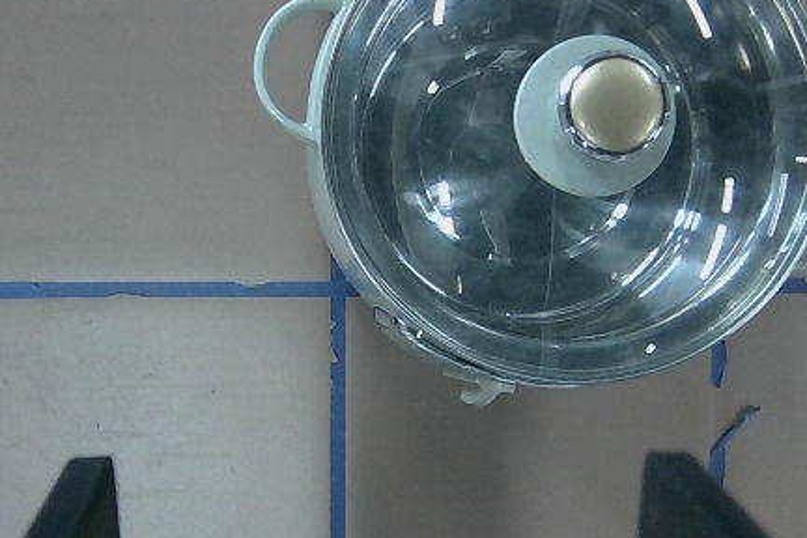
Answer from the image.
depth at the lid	34.7 centimetres
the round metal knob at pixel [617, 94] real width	3.8 centimetres
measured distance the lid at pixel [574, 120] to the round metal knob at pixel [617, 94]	1.9 centimetres
